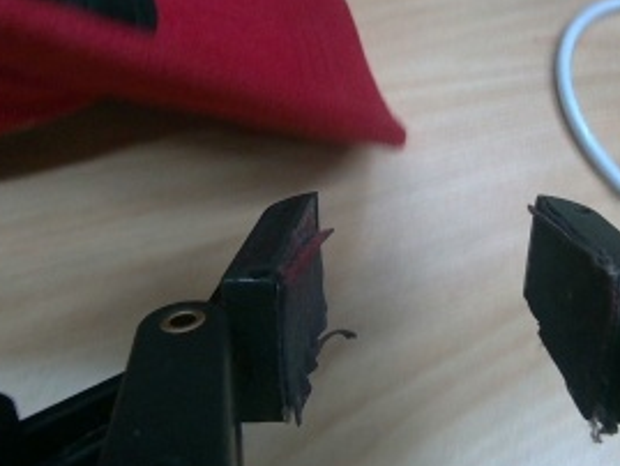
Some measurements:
Estimate how far from the lens point (x=125, y=185) is. -> 0.162 m
camera to point (x=369, y=111) distance pls -> 0.165 m
How much distance lies between point (x=369, y=111) and point (x=40, y=358), point to point? -> 0.117 m
how far away is point (x=429, y=146) from point (x=254, y=331) -> 0.118 m
Checking: how far is point (x=125, y=185) from point (x=399, y=141)? -> 0.089 m
Which is more close to camera, point (x=254, y=331) or point (x=351, y=266)? -> point (x=254, y=331)
Going by depth from the camera, is point (x=40, y=358) the nearer one relative to point (x=399, y=141)? (Y/N) -> Y
